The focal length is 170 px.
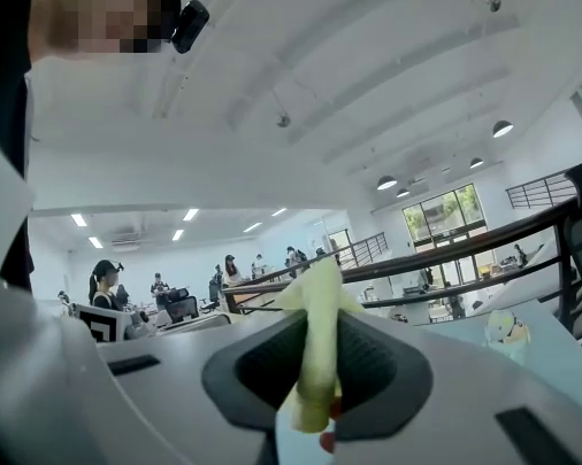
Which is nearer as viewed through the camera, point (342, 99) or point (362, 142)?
point (342, 99)

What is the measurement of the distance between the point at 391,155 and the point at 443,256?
5563mm

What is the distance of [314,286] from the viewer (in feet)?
0.32

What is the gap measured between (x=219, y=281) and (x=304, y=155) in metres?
4.34

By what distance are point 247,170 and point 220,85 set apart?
4.794 ft

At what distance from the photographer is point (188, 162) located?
7.329ft

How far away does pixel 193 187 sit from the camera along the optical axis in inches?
88.39

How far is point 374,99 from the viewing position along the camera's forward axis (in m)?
2.73

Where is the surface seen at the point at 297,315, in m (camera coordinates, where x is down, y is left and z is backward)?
(0.044, -0.002, -0.087)

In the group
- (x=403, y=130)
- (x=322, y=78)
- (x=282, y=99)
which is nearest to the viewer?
(x=322, y=78)

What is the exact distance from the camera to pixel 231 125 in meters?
2.81

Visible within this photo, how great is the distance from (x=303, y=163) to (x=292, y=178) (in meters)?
0.71

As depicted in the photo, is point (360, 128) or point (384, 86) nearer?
point (384, 86)

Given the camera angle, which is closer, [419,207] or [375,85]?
[375,85]

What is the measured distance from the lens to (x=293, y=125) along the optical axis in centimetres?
331.5

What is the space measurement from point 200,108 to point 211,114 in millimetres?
216

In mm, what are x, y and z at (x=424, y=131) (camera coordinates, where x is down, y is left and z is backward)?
(-2975, -3819, -3574)

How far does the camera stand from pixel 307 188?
13.661 ft

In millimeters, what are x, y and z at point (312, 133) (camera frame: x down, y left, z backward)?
(-2321, -440, -3648)

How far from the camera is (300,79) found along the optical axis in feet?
7.27

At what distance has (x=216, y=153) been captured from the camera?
261.4 centimetres

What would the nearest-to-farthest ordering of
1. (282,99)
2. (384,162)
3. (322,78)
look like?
1. (322,78)
2. (282,99)
3. (384,162)

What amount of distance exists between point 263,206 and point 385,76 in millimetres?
3384
